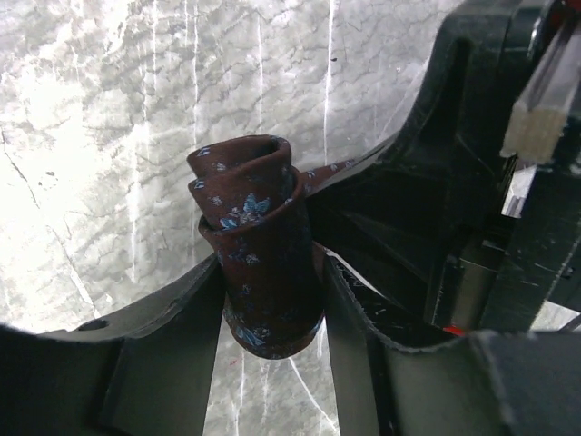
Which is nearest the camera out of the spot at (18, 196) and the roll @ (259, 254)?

That's the roll @ (259, 254).

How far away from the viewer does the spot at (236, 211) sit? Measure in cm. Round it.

Somewhere near 12 cm.

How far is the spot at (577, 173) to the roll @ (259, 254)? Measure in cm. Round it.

It's about 9 cm.

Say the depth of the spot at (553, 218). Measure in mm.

That's 64 mm.

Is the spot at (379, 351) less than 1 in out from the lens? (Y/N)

N

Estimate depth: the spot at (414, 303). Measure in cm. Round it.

13 cm from the camera.

